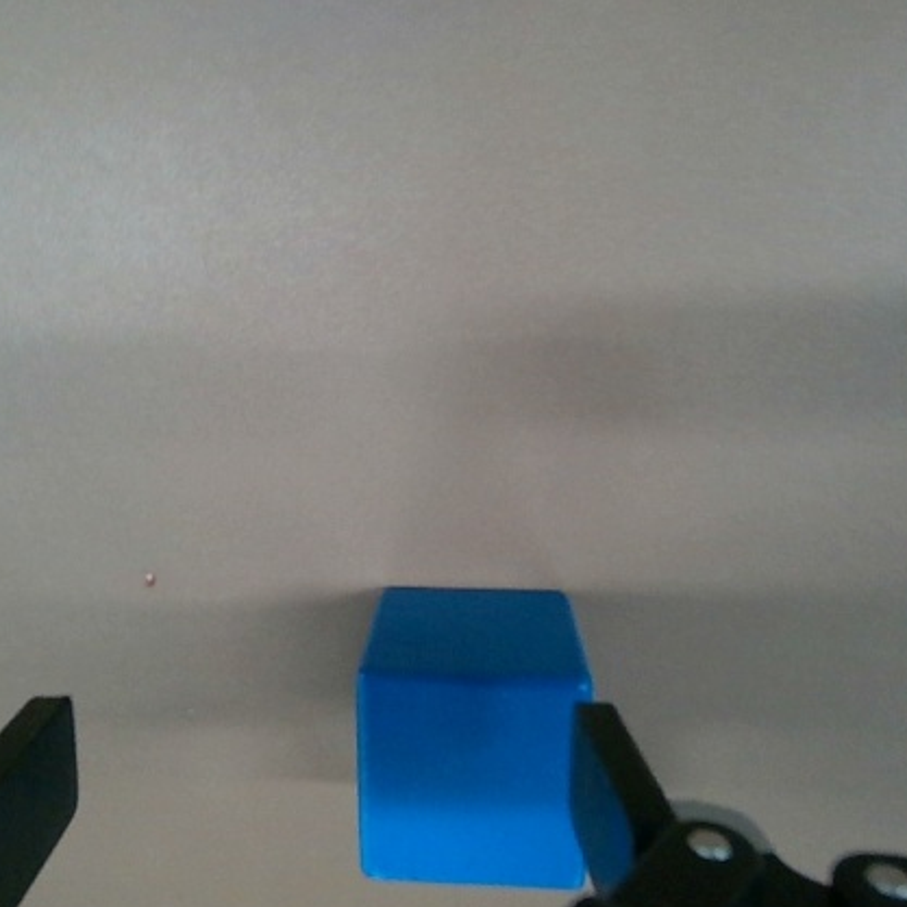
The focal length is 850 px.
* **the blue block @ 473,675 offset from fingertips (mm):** 28 to the right, 7 up, 7 forward
